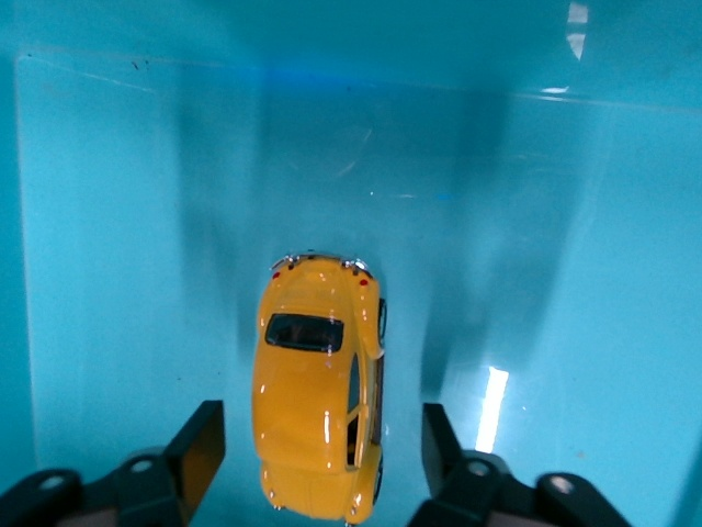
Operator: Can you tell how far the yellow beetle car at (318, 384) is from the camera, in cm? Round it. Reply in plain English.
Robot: From the lens, the yellow beetle car at (318, 384) is about 14 cm away.
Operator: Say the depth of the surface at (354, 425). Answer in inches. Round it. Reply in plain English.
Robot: The surface at (354, 425) has a depth from the camera of 6 in.
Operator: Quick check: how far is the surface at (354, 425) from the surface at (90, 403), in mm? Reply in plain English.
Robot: Measured point to point, the surface at (354, 425) and the surface at (90, 403) are 148 mm apart.
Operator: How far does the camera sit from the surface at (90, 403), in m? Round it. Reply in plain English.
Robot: The camera sees the surface at (90, 403) at a depth of 0.21 m.
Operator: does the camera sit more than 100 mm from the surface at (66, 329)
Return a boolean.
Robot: true
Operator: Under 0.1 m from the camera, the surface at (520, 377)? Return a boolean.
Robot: false
